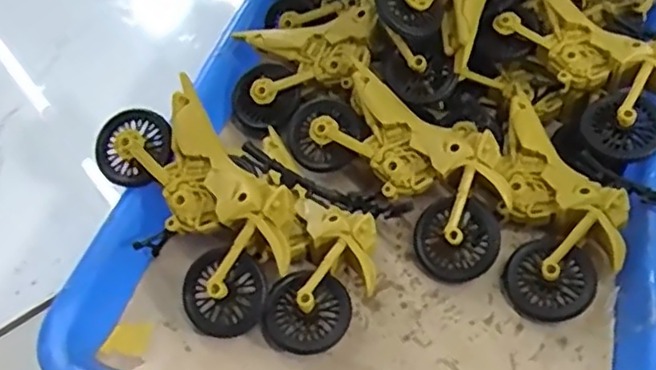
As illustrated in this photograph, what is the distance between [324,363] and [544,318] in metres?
0.100

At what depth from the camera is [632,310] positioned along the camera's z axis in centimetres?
27.3

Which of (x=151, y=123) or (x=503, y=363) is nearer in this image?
(x=503, y=363)

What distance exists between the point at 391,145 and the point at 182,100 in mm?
101

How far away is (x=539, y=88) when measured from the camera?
1.080ft

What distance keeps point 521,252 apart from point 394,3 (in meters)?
0.139

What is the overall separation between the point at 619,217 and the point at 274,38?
197 millimetres

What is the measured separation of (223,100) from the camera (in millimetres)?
359

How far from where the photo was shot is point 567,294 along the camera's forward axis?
28.5cm

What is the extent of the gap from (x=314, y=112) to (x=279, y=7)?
91mm

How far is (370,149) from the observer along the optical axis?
312 mm

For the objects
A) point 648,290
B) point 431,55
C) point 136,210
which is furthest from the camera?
point 431,55

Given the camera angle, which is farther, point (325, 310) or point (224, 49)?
point (224, 49)

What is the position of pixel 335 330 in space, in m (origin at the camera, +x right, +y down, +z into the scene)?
(0.003, 0.061, 0.271)

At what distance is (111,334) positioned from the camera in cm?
28.3

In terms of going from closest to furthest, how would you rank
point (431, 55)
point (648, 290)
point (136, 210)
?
1. point (648, 290)
2. point (136, 210)
3. point (431, 55)

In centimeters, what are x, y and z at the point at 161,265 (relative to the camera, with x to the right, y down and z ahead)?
(-7.8, 3.8, 30.0)

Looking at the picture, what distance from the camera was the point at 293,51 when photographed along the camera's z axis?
343mm

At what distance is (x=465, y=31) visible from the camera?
0.322m

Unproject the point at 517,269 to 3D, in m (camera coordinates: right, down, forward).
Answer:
(0.087, 0.038, 0.293)

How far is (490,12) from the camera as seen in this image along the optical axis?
347 mm

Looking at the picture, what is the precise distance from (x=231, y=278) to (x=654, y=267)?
7.18 inches
